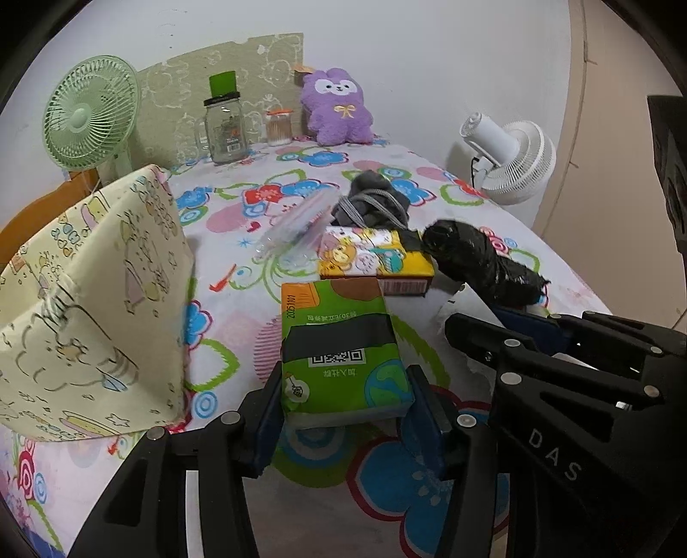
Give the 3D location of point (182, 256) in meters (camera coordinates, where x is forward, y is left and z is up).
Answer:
(0.172, 0.124, 0.033)

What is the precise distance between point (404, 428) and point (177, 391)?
11.6cm

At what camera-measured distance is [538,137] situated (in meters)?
0.450

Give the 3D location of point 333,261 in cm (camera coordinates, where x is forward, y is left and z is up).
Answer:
(16.6, 0.8, 2.4)

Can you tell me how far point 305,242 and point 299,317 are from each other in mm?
103

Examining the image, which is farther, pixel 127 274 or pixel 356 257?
pixel 356 257

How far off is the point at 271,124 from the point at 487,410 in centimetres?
58.0

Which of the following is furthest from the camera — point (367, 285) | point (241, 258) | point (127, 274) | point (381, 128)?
point (381, 128)

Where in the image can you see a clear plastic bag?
(296, 227)

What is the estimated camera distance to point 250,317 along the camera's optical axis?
6.46 inches

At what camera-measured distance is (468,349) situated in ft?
0.364

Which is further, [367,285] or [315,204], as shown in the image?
[315,204]

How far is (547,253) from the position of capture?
0.714 feet

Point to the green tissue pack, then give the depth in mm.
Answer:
(341, 356), 106 mm

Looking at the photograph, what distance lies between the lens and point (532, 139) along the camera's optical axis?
1.543 ft

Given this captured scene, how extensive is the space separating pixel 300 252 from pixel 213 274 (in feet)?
0.244

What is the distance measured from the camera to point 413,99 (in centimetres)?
54.8

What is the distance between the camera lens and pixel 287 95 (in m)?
0.465

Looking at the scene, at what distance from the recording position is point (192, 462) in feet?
0.201
